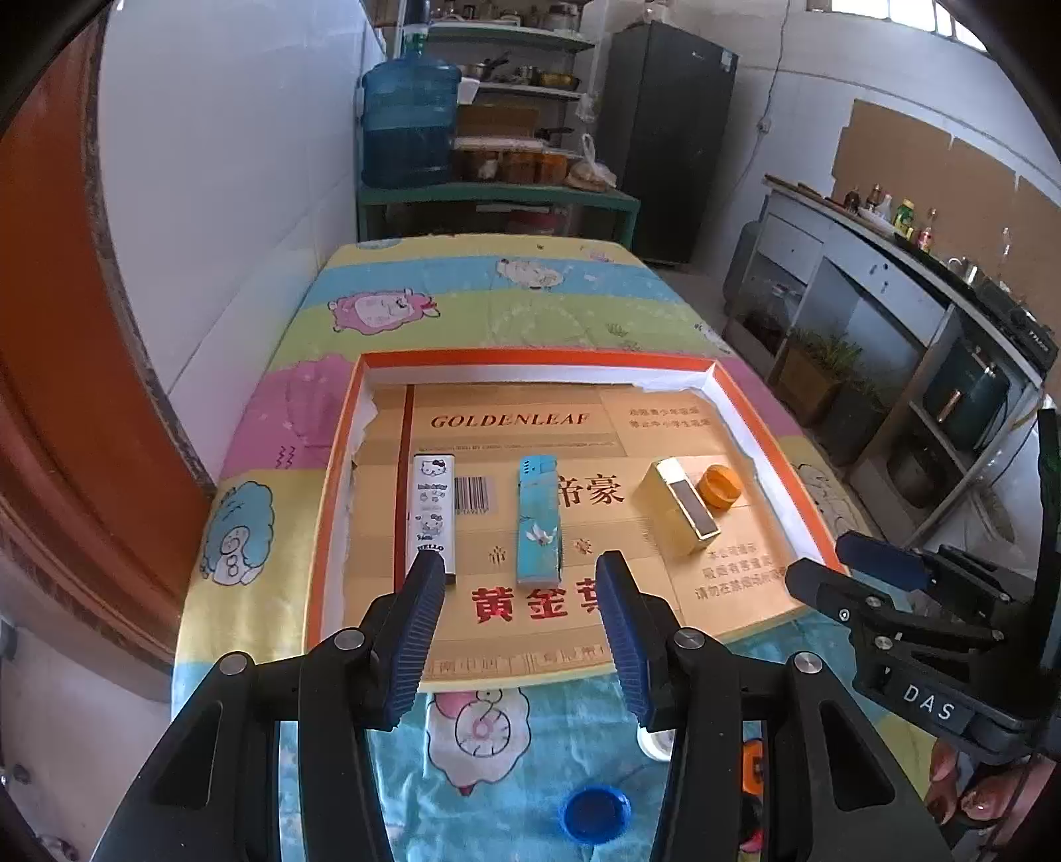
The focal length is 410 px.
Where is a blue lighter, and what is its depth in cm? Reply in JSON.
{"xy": [539, 518], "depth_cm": 22.1}
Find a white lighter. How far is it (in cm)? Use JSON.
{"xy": [433, 512], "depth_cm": 21.5}
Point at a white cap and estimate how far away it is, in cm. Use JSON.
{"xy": [654, 743], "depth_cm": 14.4}
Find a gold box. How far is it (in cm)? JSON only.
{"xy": [684, 508], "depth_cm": 22.9}
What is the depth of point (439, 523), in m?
0.212
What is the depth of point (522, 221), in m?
1.598
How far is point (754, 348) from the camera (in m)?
1.427
